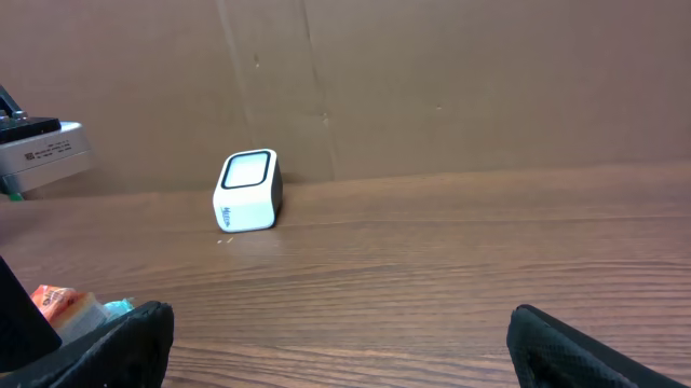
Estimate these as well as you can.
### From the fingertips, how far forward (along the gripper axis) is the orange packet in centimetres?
9.5

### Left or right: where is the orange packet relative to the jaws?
left

